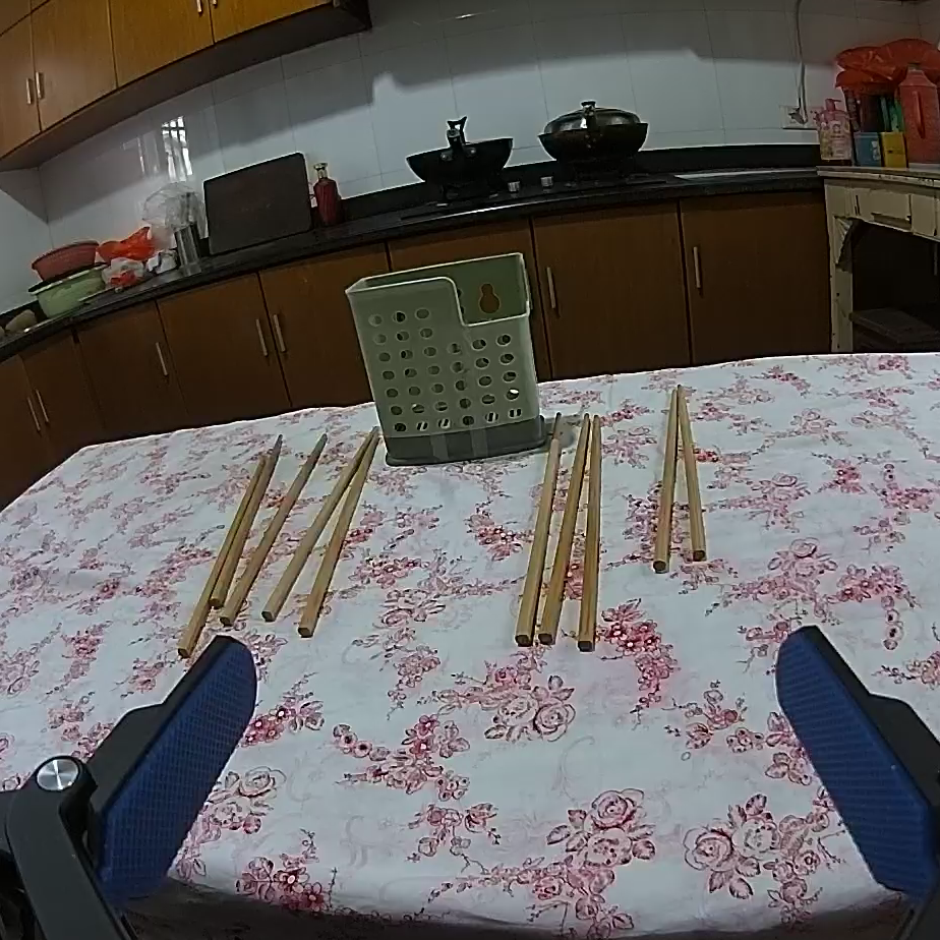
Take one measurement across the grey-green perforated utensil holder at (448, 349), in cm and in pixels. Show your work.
Physical span ≈ 12.7 cm
Opposite edges: (369, 376), (532, 349)
Span in pixels = √((532 - 369)² + (376 - 349)²) = 165 px
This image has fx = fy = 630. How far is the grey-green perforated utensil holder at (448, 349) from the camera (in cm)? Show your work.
Distance = focal length · physical span / span in pixels = 630 · 12.7 / 165 = 48.5 cm
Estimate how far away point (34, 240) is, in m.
2.013
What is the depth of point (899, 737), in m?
0.072
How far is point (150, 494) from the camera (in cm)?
52.4
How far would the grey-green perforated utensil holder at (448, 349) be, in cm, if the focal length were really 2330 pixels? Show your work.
Distance = focal length · physical span / span in pixels = 2330 · 12.7 / 165 = 179.3 cm
